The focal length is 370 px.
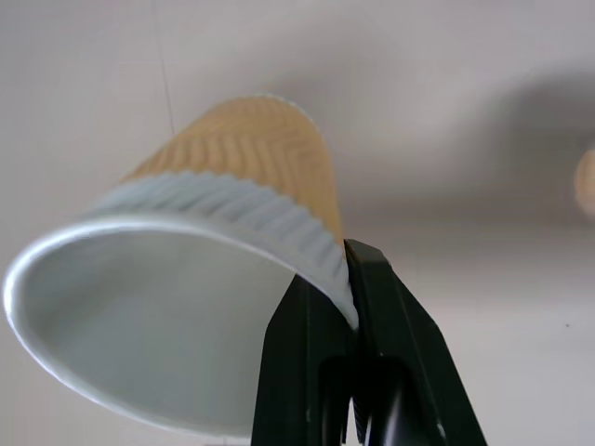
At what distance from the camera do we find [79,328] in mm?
76

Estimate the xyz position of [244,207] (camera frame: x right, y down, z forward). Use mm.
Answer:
(-8, -3, 56)

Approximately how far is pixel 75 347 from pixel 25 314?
16mm

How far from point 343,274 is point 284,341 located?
1.7cm

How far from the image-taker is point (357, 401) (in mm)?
65

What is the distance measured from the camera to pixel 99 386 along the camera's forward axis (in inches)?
3.15

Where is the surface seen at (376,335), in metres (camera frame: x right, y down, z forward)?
(0.013, 0.018, 0.059)

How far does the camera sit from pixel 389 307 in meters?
0.06

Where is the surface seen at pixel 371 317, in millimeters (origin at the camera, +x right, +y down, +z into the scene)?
(12, 16, 61)

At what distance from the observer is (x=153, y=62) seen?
35.6 cm

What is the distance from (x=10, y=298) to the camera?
60 mm

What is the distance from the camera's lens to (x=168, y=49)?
34.7 centimetres

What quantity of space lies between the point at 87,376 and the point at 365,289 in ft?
0.21

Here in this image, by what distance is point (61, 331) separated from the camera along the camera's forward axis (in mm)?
72

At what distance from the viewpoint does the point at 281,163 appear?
2.75 inches

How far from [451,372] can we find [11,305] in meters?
0.07
